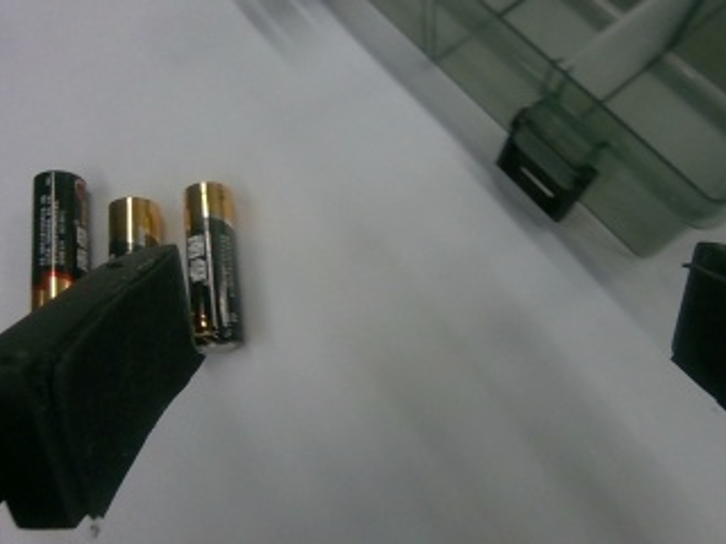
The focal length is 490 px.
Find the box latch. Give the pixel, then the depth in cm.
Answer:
(545, 164), 12.9 cm

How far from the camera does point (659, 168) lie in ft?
0.343

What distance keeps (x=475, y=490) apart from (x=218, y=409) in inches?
2.83

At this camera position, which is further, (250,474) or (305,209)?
(305,209)

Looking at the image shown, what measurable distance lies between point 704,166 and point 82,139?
7.98 inches

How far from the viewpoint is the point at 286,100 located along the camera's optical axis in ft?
0.554

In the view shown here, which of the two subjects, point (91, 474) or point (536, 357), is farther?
point (536, 357)

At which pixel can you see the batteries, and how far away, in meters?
(209, 261), 0.141 meters

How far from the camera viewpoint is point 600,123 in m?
0.110

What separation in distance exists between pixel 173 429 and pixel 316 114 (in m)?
0.106

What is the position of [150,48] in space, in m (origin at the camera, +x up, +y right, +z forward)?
(0.081, -0.076, 0.183)

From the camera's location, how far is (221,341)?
0.137 m

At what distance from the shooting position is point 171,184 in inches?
6.45

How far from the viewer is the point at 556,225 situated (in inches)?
5.62

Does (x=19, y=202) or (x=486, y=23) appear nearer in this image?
(x=486, y=23)

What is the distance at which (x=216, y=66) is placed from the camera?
177 mm

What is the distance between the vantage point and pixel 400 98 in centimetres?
16.4

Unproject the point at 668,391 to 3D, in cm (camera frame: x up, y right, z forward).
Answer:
(-3.1, 8.0, 12.4)

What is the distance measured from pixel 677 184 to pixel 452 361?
0.070m
